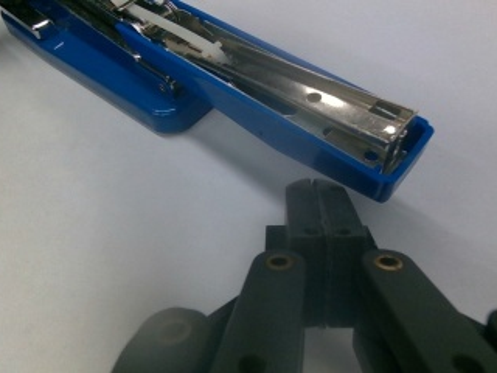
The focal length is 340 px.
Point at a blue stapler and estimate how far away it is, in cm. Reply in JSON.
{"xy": [166, 61], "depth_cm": 11.7}
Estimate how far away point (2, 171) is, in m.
0.129
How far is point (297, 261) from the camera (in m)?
0.068
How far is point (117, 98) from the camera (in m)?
0.139
